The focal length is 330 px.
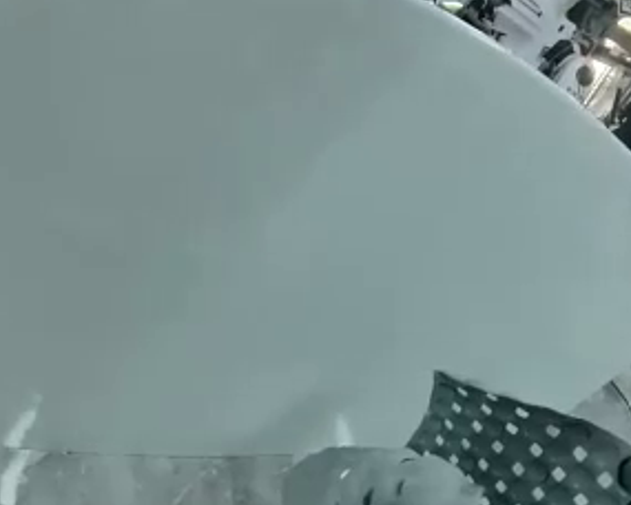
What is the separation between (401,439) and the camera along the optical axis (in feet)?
1.563

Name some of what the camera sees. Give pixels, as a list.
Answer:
- bathtub (200, 169)

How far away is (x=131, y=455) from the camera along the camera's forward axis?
403 millimetres

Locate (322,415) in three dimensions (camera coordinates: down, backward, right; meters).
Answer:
(0.210, -0.410, 0.002)

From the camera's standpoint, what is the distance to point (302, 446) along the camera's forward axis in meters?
0.445

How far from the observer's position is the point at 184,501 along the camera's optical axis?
0.370 meters

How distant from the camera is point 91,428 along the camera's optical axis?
14.31 inches

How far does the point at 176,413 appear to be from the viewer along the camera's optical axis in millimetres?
366

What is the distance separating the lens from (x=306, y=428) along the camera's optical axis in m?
0.421

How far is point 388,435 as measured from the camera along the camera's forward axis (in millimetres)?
464
